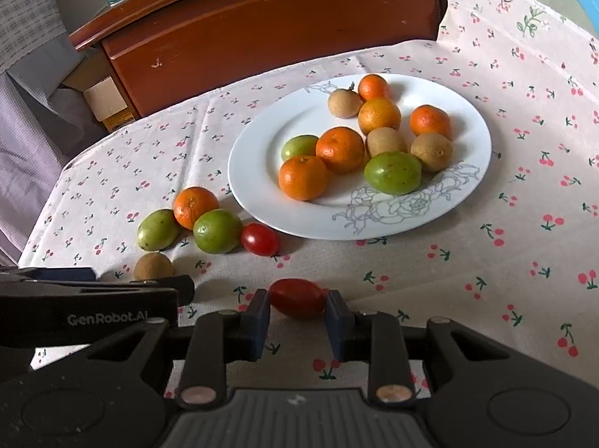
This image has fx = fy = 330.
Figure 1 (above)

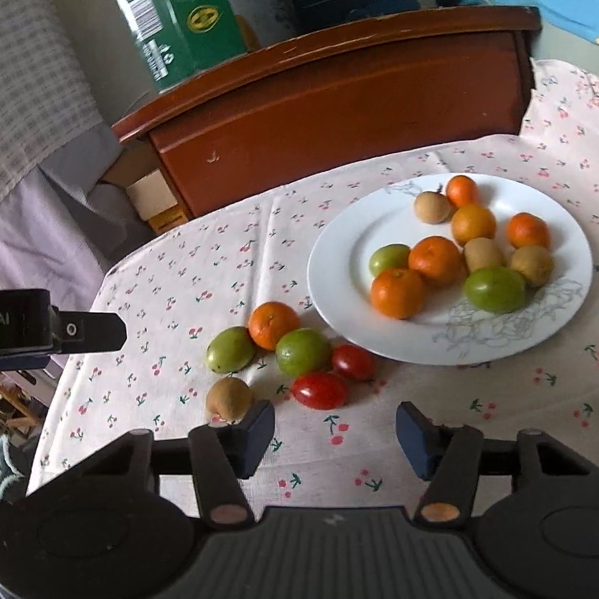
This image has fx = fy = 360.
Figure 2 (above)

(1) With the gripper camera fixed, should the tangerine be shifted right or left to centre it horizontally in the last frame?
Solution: left
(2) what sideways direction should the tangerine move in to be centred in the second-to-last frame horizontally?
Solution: right
